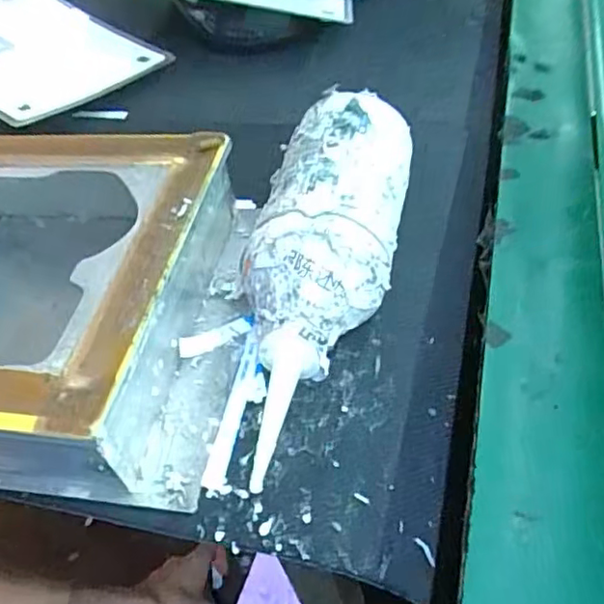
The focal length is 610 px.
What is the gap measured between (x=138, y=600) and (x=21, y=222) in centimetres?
31.2

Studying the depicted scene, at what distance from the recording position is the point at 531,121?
0.382 metres

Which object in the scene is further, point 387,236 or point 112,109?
point 112,109

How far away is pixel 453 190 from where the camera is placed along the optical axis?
0.390 meters

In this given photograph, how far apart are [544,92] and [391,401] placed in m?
0.241

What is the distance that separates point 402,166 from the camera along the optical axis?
0.328 meters

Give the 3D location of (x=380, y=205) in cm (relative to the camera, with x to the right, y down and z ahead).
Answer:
(3.9, -4.8, 29.9)

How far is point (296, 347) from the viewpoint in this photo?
270mm

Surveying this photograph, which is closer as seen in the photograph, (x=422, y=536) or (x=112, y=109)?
(x=422, y=536)

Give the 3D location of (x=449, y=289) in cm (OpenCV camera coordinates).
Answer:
(8.3, -0.7, 34.4)

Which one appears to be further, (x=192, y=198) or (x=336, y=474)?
(x=192, y=198)

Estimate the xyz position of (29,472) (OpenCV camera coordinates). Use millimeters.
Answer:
(-126, 79, 281)

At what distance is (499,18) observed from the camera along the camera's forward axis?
499 mm

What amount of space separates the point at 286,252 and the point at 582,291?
142 mm

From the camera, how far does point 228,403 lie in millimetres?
299

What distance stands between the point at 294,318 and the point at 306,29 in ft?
1.035

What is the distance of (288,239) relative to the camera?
0.279 metres

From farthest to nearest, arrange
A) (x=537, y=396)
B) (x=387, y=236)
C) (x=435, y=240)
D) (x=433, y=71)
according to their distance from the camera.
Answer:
(x=433, y=71), (x=435, y=240), (x=387, y=236), (x=537, y=396)

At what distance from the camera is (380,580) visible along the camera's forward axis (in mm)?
248

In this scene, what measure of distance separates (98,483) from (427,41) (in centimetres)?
42.3

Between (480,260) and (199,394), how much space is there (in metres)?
0.183

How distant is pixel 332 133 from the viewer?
1.048 ft

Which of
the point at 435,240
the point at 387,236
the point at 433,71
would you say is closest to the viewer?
the point at 387,236
